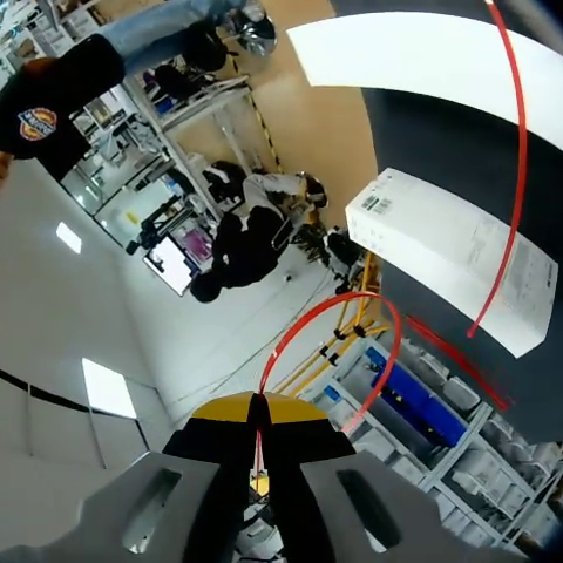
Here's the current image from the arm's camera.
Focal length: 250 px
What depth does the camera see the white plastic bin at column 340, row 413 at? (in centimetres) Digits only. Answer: 149.0
